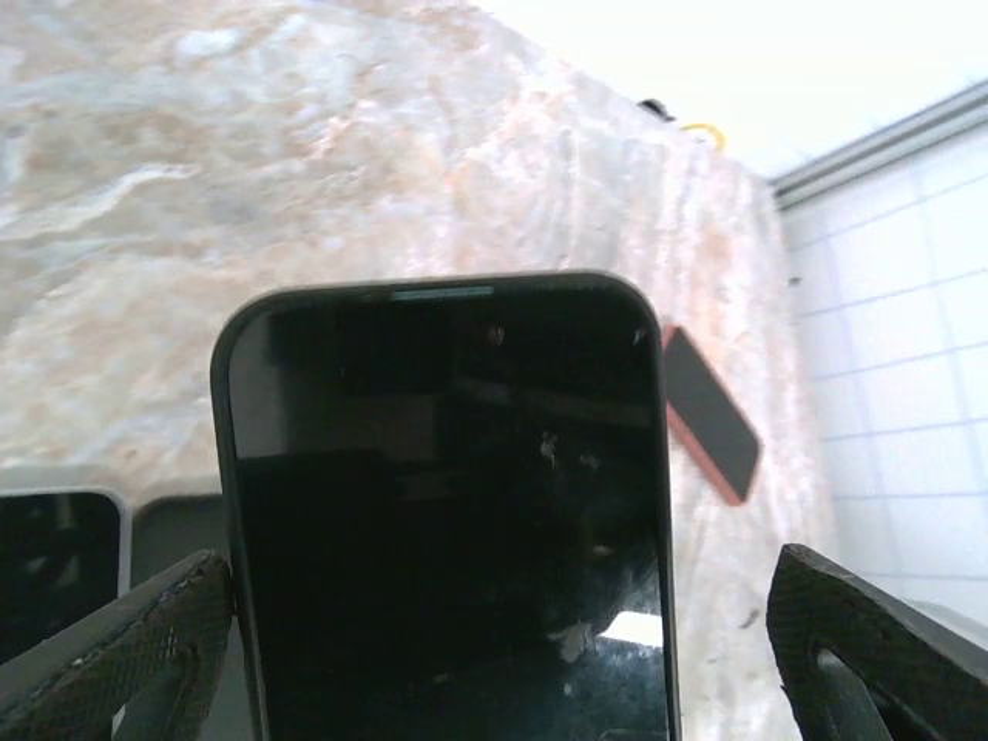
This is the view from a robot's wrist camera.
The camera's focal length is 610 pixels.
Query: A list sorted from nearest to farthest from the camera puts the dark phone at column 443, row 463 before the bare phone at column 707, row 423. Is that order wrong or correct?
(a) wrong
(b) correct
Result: (b)
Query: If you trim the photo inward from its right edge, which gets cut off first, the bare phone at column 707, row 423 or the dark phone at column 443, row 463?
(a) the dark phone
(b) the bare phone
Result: (b)
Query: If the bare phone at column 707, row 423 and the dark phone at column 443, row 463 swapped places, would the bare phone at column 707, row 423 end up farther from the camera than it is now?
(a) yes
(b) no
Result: (b)
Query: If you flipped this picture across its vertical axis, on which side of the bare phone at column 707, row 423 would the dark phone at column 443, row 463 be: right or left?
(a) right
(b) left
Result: (a)
